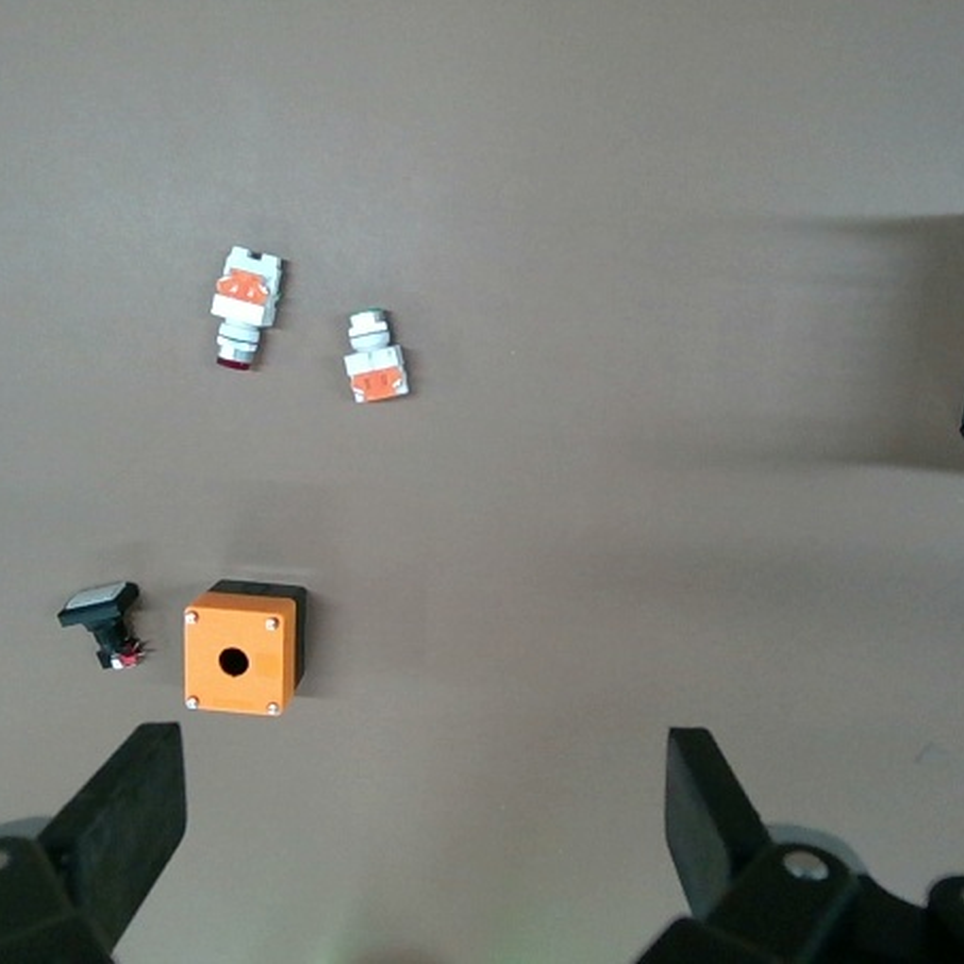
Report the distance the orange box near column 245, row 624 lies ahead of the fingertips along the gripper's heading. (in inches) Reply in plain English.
Ignoring sideways offset, the orange box near column 245, row 624 is ahead of the fingertips along the gripper's axis by 16.0 inches.
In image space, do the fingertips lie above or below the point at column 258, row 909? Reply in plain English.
In the camera image, the fingertips are above the point at column 258, row 909.
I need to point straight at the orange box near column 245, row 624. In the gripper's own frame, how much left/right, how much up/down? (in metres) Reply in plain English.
Aligning the claw with the orange box near column 245, row 624 in the tool frame takes 0.152 metres left and 0.087 metres down.
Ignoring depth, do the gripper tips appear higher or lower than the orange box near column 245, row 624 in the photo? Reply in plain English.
In the photo, the gripper tips appear lower than the orange box near column 245, row 624.
